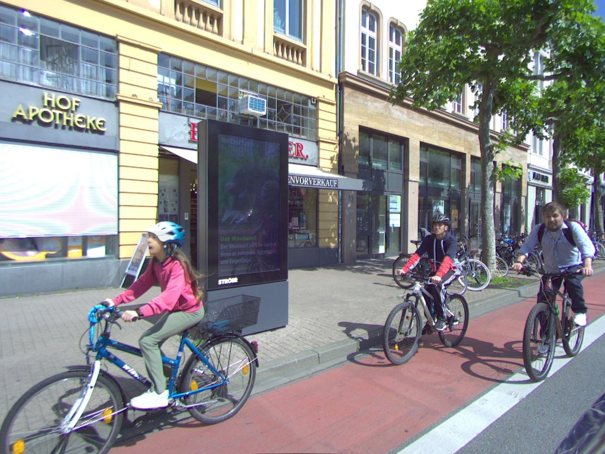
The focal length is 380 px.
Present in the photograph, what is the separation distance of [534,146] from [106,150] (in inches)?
1012

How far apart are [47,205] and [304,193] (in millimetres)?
6894

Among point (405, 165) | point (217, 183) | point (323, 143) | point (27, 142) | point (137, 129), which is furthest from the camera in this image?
point (405, 165)

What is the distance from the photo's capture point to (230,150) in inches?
182

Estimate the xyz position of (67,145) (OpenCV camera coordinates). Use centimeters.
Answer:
(-462, -154, 732)

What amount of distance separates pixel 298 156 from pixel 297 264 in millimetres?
3114

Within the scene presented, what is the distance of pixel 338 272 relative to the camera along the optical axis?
1029 centimetres

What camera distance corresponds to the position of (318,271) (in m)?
10.4

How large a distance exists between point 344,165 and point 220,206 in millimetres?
8281

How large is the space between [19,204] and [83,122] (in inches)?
75.3

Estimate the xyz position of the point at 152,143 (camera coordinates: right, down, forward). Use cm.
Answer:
(-335, -179, 833)

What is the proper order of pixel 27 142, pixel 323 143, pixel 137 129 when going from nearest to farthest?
pixel 27 142 < pixel 137 129 < pixel 323 143

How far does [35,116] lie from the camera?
6959mm

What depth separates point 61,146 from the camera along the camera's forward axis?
23.8 ft

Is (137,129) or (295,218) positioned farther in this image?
(295,218)

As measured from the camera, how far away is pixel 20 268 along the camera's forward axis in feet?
22.2

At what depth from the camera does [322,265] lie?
11.8 m

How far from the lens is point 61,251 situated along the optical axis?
7.93m

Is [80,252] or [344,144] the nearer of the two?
[80,252]

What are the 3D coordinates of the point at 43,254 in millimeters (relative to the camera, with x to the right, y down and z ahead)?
(-5171, 529, 7474)

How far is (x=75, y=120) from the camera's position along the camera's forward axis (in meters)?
7.29

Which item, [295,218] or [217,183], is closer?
[217,183]

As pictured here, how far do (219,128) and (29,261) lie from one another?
5.28 m
